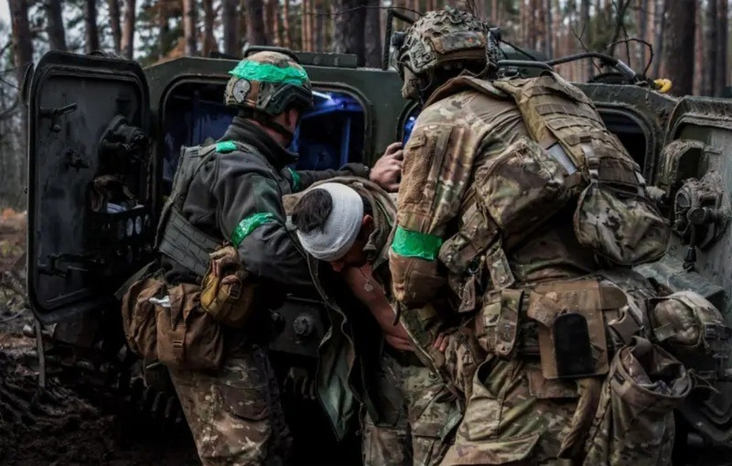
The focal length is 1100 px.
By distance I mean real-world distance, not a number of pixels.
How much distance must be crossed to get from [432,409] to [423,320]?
1.63 feet

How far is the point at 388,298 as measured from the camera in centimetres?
355

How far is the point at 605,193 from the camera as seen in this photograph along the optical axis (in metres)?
2.90

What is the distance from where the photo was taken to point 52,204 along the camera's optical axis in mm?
4688

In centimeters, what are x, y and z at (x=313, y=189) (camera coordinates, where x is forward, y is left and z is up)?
(350, 17, 14)

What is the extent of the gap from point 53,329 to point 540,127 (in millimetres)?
3043

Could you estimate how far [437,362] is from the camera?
3322mm

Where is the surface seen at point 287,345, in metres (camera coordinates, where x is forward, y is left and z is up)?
(5.25, 0.37, -0.53)

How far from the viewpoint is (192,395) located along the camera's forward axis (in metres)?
4.29

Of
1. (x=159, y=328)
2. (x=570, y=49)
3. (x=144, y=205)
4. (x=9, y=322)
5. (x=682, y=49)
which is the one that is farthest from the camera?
(x=570, y=49)

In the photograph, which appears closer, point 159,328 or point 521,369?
point 521,369

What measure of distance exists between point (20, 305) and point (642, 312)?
6.60 meters

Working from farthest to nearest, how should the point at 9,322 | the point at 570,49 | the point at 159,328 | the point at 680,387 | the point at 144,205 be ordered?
the point at 570,49 → the point at 9,322 → the point at 144,205 → the point at 159,328 → the point at 680,387

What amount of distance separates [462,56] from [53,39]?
8.96 m

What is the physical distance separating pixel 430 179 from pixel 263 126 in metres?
1.50

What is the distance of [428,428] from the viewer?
3.69m

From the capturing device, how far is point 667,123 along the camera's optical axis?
488cm

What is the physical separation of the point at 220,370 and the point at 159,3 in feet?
59.7

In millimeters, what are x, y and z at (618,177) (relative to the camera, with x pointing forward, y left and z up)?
(2955, -678, 149)

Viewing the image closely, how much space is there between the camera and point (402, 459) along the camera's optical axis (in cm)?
393

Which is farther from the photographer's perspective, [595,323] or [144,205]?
[144,205]

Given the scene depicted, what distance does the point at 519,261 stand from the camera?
117 inches

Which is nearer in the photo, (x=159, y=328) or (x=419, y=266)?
(x=419, y=266)
